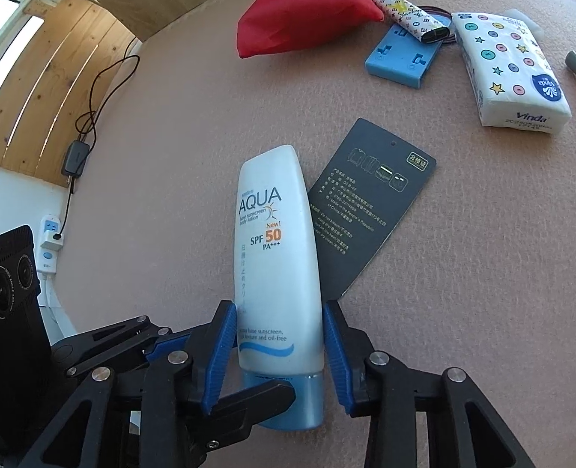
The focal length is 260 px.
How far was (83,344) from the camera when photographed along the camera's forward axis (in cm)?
10.3

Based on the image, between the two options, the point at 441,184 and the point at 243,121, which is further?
the point at 243,121

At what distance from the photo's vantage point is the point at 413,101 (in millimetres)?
121

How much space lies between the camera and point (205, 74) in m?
0.224

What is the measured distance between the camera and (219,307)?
0.362 ft

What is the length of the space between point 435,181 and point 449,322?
0.065 metres

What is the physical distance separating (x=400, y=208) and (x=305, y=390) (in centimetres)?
9.2

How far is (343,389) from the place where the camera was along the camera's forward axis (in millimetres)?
71

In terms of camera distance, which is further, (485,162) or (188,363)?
(485,162)

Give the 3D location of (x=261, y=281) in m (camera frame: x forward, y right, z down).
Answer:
(0.117, -0.012, 0.021)

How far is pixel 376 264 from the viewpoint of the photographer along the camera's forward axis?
11.9cm

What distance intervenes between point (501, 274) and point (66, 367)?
0.686 ft

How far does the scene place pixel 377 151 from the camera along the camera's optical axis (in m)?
0.126

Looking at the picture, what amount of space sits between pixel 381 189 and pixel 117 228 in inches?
10.55

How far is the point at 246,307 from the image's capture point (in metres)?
0.117

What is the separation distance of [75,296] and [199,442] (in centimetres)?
37.9

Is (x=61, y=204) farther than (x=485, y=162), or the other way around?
(x=61, y=204)

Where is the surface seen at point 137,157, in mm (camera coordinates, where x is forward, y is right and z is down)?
(258, -170, -88)

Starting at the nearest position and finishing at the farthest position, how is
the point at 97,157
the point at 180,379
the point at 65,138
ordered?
the point at 180,379, the point at 97,157, the point at 65,138

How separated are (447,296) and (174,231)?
187 millimetres

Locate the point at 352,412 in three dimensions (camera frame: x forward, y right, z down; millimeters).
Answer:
(63, 19, 52)

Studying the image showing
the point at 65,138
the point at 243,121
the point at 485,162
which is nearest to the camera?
the point at 485,162

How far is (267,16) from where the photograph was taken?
0.433ft
